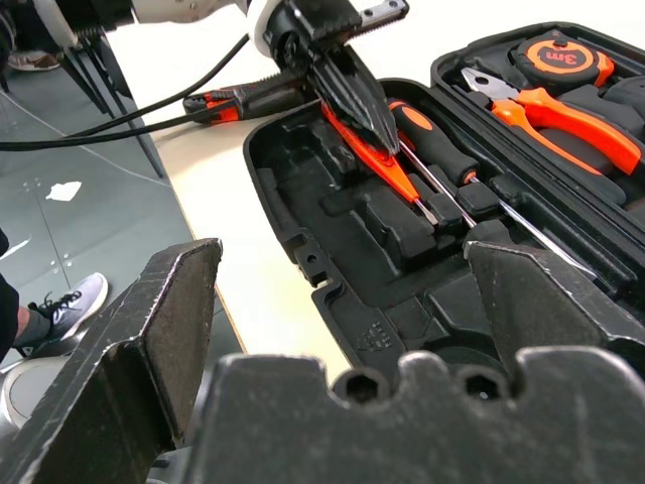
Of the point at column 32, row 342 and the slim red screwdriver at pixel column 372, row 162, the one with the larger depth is the point at column 32, row 342.
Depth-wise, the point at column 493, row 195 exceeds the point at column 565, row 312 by 0.159 m.
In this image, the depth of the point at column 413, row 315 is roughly 0.194 m.
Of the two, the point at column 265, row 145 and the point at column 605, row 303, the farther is the point at column 265, row 145.
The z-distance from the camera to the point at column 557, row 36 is 0.304 m.
